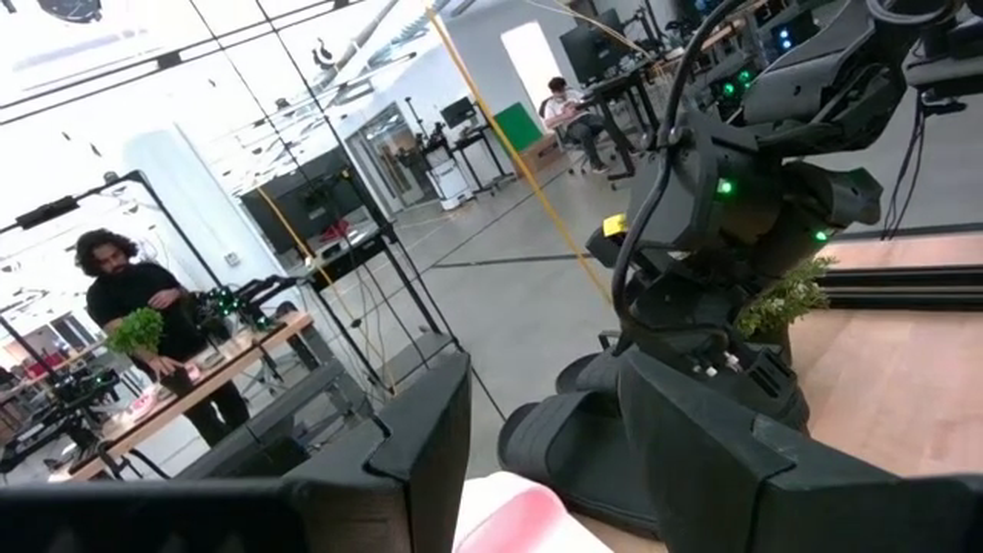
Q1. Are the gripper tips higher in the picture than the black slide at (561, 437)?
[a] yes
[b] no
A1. [a]

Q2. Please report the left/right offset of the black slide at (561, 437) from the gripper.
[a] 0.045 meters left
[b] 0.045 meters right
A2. [b]

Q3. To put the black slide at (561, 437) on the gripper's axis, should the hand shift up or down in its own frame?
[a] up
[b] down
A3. [b]

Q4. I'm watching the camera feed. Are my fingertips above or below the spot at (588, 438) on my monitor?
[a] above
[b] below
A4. [a]

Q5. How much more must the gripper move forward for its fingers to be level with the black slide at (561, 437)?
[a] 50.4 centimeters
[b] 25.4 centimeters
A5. [b]

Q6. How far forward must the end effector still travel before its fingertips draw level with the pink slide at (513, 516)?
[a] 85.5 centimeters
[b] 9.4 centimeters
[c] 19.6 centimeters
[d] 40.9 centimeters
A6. [c]

